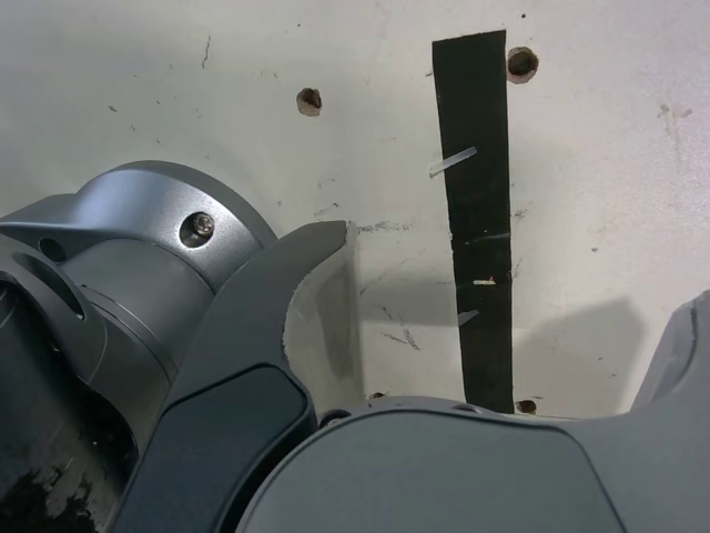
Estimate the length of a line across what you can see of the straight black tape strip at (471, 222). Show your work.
Actual size ≈ 2.0 cm
Endpoints: (450, 223), (509, 221)
Size in pixels = √((509 - 450)² + (223 - 221)²) = 59 px
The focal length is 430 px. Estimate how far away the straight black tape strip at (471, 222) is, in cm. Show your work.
Distance = focal length × actual size / size in pixels = 430 × 2.0 / 59 = 14.6 cm
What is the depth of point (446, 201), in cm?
14.8
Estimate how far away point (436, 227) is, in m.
0.154
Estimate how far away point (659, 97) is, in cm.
11.7
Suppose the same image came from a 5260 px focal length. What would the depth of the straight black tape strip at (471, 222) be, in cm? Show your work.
Distance = focal length × actual size / size in pixels = 5260 × 2.0 / 59 = 178.3 cm
